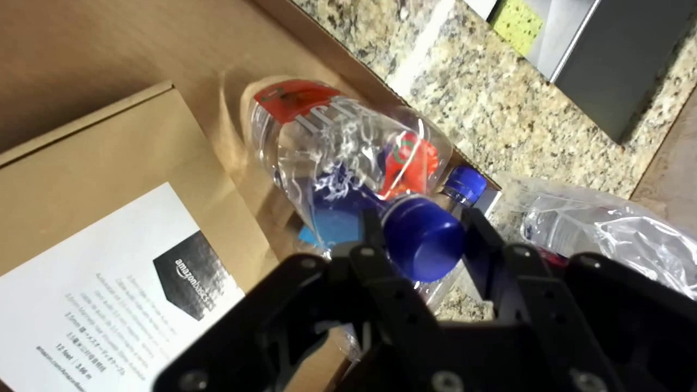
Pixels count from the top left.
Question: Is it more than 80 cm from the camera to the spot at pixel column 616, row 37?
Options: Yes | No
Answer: No

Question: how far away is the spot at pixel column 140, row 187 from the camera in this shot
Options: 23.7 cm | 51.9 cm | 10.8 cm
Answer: 23.7 cm

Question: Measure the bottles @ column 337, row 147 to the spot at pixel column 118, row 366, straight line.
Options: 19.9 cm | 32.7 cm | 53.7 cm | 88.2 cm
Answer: 19.9 cm

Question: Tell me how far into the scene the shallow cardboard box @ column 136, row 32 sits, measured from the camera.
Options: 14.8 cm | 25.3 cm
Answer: 25.3 cm

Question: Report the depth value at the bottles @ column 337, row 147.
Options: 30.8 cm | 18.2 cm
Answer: 18.2 cm

